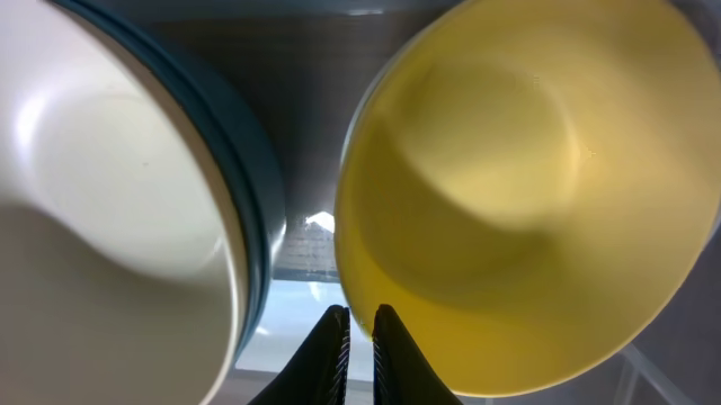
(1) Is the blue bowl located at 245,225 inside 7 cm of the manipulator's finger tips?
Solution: yes
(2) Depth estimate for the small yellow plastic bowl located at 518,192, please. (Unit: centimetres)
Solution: 15.2 cm
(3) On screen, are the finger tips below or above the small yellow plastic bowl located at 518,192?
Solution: below
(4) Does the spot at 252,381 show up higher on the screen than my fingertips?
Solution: no
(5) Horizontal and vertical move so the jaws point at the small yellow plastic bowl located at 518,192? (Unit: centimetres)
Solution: 6.7 cm to the right and 1.1 cm up
